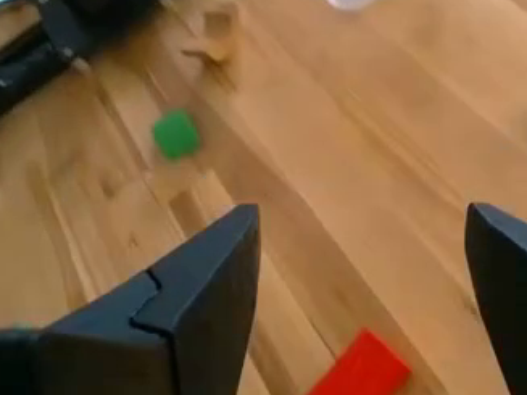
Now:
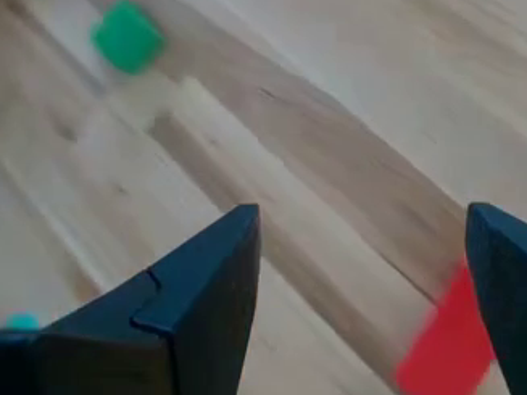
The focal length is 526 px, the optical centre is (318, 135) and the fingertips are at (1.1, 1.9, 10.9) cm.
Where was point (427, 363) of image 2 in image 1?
out of view
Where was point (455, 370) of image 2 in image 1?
out of view
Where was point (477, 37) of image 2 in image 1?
[416, 181]
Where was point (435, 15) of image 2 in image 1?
[392, 162]
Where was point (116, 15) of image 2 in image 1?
[173, 118]
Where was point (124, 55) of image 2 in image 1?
[170, 147]
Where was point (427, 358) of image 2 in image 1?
out of view
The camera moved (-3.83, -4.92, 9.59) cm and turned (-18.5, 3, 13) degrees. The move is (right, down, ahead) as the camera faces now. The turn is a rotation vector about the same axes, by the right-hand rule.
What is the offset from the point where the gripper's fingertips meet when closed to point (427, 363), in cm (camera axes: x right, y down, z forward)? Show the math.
In image 1: out of view, so can't triangulate
Depth by eye ≈ 21.8 cm
Right of the camera = (x − centre x) × depth / focal length = (427 − 318) × 21.8 / 526 = 4.5 cm
Down from the camera = (y − centre y) × depth / focal length = (363 − 135) × 21.8 / 526 = 9.4 cm
From the fingertips = (right, down, depth) − fingertips = (4.5, 9.4, 21.8) − (1.1, 1.9, 10.9) = (3.4, 7.5, 10.9) cm
Would closing now pinch that exact spot? no
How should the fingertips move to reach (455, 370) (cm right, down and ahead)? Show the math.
In image 1: out of view, so can't triangulate
Depth by eye ≈ 21.4 cm
Right of the camera = (x − centre x) × depth / focal length = (455 − 318) × 21.4 / 526 = 5.6 cm
Down from the camera = (y − centre y) × depth / focal length = (370 − 135) × 21.4 / 526 = 9.6 cm
From the fingertips = (right, down, depth) − fingertips = (5.6, 9.6, 21.4) − (1.1, 1.9, 10.9) = (4.5, 7.7, 10.5) cm
Would closing now pinch that exact spot? no
